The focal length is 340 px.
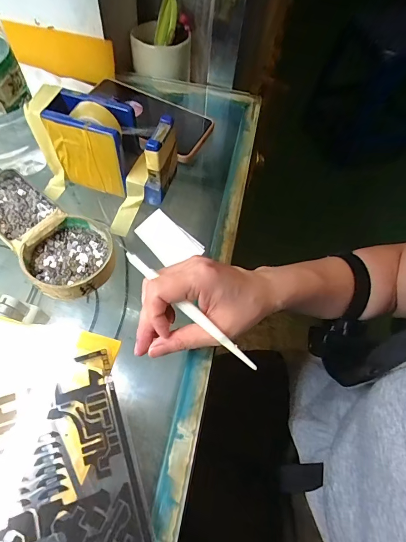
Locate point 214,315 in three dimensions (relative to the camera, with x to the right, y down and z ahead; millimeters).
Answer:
(9, 37, 270)

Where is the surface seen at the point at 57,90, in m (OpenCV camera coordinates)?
(-0.140, -0.173, 0.331)

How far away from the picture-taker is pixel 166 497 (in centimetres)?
24.3

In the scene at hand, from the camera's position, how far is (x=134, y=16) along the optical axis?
1.609ft

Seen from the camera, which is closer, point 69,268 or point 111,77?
point 69,268

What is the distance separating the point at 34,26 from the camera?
0.45 m

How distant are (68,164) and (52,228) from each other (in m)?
0.07

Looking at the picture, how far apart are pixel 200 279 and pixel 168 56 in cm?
37.7

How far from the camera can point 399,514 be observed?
212mm

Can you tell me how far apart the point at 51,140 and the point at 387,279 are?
14.81 inches

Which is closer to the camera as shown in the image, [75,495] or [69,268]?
[75,495]

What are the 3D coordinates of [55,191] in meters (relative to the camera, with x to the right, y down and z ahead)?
(-0.166, -0.089, 0.378)

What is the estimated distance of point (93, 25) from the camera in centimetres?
43.6

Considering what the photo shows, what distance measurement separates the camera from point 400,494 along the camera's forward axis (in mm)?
217

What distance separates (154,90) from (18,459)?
46.8 cm

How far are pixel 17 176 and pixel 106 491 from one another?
1.071 ft

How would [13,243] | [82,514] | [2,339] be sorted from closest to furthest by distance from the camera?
[82,514] → [2,339] → [13,243]

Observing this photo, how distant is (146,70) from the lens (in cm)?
50.0

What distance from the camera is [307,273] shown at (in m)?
0.33

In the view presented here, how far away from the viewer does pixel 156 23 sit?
52.4cm

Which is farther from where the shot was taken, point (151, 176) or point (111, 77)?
point (111, 77)

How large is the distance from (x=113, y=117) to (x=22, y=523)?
1.077 ft

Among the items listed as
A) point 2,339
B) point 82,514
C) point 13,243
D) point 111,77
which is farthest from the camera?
point 111,77
